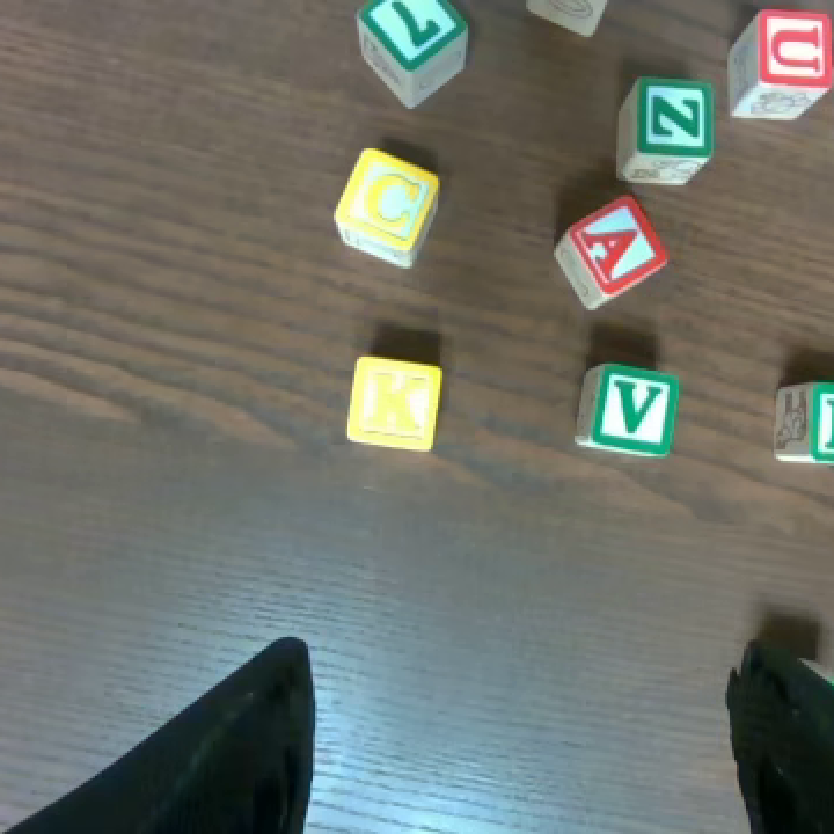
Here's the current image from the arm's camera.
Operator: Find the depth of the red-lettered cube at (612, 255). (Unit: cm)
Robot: That's 27.7 centimetres.
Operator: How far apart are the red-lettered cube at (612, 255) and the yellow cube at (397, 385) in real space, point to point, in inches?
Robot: Somewhere around 3.6 inches.
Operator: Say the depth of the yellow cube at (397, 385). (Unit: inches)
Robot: It's roughly 10.4 inches from the lens.
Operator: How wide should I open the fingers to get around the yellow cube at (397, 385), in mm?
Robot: 29 millimetres, roughly.
